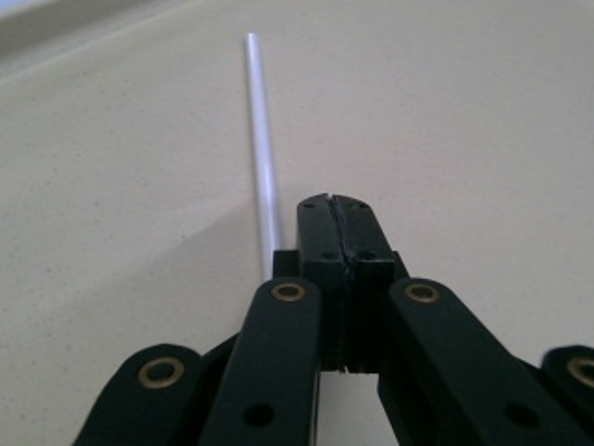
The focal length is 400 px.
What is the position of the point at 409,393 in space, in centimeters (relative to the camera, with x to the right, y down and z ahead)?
(1.9, 2.9, 6.8)

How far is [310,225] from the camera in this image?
0.089 meters

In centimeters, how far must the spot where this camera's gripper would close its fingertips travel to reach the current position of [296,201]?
1.5

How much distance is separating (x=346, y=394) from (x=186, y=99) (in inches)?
3.79

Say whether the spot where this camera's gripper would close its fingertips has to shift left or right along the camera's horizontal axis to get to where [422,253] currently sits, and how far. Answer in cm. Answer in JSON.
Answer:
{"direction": "right", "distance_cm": 3.1}

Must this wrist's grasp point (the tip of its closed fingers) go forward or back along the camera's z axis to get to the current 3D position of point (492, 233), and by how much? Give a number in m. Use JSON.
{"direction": "forward", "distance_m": 0.026}

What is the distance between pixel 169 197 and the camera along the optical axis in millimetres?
110

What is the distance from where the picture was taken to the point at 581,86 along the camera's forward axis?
0.181 meters

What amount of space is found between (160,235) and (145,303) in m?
0.018

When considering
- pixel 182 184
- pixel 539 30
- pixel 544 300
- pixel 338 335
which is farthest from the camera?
pixel 539 30

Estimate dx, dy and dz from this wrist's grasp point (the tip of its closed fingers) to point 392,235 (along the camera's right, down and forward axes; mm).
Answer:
(22, 2, 15)

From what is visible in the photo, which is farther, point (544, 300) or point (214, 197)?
point (544, 300)

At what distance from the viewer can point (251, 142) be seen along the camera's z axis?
4.87 inches

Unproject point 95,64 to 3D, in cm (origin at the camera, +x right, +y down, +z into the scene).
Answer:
(-6.0, -4.7, 11.7)

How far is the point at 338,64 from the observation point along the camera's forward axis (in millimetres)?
145

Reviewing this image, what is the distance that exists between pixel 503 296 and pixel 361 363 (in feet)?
0.237

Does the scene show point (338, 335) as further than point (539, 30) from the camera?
No

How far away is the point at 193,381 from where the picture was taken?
5.6 cm

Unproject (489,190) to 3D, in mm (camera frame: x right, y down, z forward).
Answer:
(68, -12, 145)

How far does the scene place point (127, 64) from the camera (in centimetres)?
12.1

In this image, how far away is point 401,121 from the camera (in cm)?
14.4

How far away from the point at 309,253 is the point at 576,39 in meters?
0.199

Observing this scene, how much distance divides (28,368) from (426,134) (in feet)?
0.448

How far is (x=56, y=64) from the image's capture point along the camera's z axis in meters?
0.114

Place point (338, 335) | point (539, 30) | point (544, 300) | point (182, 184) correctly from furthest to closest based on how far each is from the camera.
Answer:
point (539, 30), point (544, 300), point (182, 184), point (338, 335)

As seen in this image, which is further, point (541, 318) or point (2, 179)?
point (541, 318)

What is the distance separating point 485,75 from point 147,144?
0.136m
